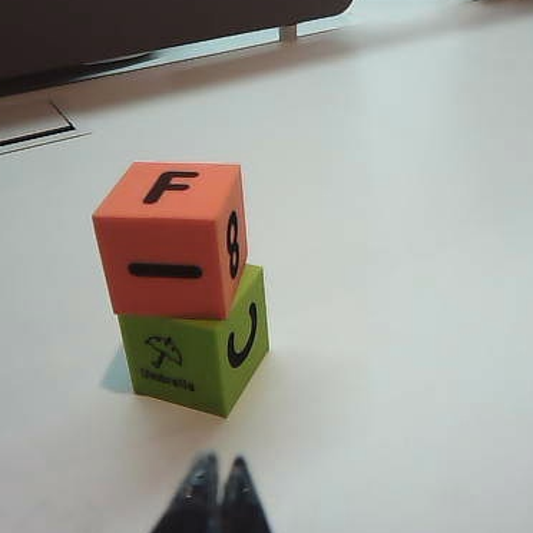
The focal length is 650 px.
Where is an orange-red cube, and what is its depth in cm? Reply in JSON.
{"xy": [171, 227], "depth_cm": 25.9}
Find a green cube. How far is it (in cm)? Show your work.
Pixel: (197, 363)
Endpoints: (127, 364), (267, 334)
Size in pixels = sqrt((267 - 127)^2 + (364 - 334)^2) = 143 px
Physical size ≈ 6.9 cm
Distance from the camera = focal length * physical size / size in pixels = 650 * 6.9 / 143 = 31.4 cm
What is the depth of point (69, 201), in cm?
49.1
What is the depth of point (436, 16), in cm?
92.0
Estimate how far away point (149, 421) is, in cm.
30.0
